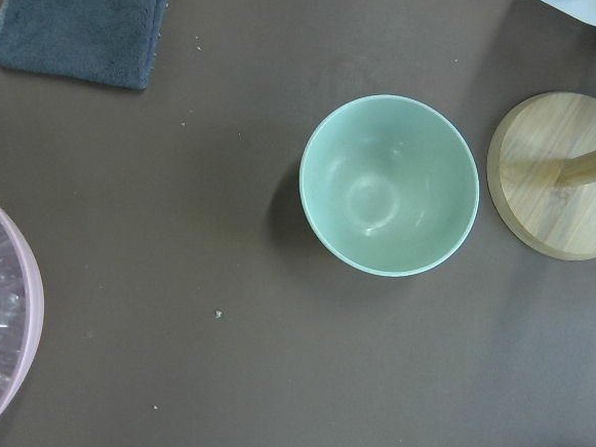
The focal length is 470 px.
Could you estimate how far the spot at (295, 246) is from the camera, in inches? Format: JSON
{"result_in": 15}
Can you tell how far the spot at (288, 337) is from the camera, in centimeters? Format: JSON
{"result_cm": 38}
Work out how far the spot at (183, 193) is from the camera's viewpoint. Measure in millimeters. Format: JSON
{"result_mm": 380}
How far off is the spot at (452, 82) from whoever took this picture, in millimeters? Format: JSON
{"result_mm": 424}
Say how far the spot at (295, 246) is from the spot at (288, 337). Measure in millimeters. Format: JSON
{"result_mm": 73}
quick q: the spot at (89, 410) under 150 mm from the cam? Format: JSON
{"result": false}
